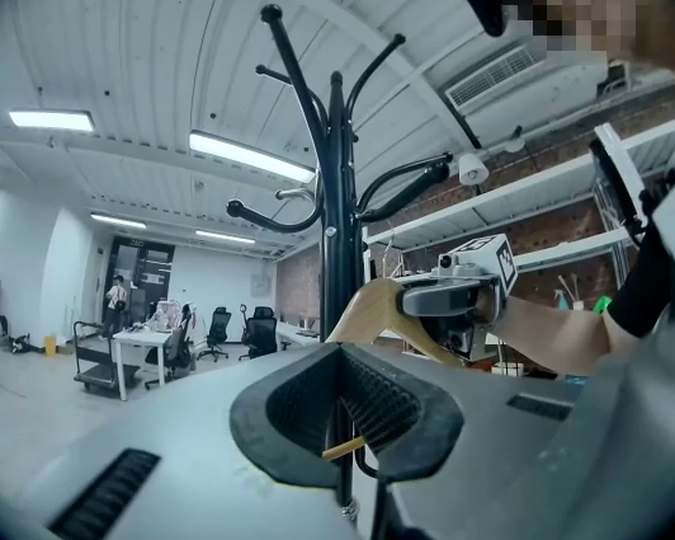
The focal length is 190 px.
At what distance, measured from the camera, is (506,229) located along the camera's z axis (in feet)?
4.31

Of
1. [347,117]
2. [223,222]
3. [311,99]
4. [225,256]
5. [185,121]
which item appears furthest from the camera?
[225,256]

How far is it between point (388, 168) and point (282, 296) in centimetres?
404.1

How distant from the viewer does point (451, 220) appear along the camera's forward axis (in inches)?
51.70

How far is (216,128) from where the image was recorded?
4.661ft

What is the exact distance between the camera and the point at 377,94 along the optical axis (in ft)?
3.96

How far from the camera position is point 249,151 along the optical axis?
1.36 m

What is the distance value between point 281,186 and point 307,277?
2120 millimetres

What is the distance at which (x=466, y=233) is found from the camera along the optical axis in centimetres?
159.3

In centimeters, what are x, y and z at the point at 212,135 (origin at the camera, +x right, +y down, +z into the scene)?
(-102.9, -108.4, 117.3)

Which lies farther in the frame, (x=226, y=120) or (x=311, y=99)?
(x=226, y=120)

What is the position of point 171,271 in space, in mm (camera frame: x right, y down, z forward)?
(-4207, 112, 3976)

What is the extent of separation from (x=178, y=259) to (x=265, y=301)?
8.549ft

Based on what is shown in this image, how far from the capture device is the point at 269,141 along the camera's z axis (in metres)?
1.69

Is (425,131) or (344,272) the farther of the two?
(425,131)

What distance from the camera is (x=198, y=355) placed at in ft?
11.02

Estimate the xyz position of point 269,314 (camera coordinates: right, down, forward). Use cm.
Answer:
(-110.9, 74.2, 302.7)

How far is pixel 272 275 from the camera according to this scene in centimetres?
535.9

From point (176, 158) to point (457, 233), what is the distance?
10.369 feet

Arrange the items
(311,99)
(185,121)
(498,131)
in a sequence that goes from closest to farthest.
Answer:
(311,99)
(498,131)
(185,121)

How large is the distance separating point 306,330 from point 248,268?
2825mm

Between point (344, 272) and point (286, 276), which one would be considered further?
point (286, 276)

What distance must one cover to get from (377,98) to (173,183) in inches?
118.21
